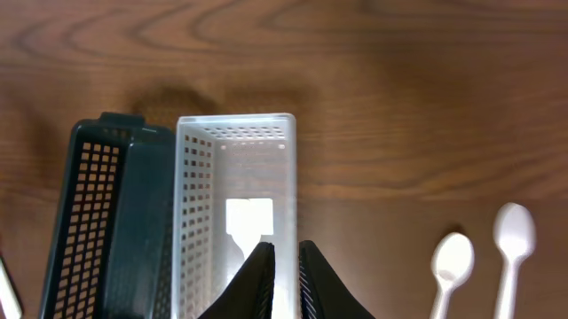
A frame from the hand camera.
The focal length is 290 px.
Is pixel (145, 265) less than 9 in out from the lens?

No

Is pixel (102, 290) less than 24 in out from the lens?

Yes

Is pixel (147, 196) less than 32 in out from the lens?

Yes

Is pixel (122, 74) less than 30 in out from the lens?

Yes

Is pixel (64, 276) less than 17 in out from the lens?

Yes

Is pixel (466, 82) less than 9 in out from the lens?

No

